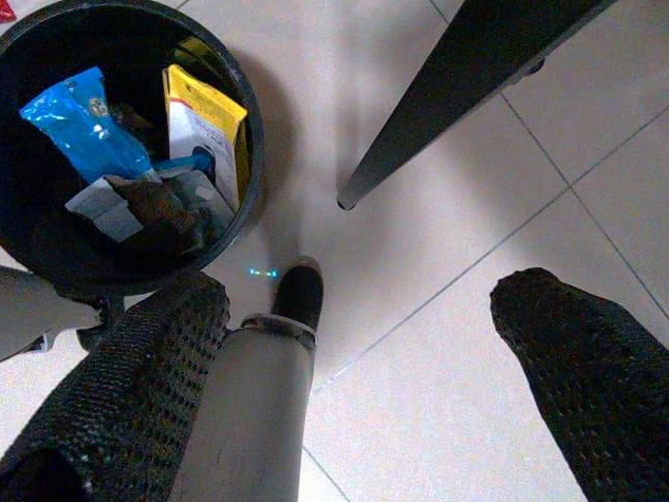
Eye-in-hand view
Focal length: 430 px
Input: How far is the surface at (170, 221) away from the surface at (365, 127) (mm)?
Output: I get 287mm.
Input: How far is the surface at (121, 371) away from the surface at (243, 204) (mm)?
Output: I get 377mm.
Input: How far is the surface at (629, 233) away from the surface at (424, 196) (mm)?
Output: I get 305mm.
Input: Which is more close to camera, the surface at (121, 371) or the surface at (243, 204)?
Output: The surface at (121, 371) is closer.
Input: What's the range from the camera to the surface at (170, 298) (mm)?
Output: It's 83mm away.
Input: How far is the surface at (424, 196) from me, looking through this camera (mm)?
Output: Roughly 597mm from the viewpoint.
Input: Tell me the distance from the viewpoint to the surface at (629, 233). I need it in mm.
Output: Around 614mm.
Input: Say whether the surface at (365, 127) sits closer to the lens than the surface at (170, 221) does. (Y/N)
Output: N.
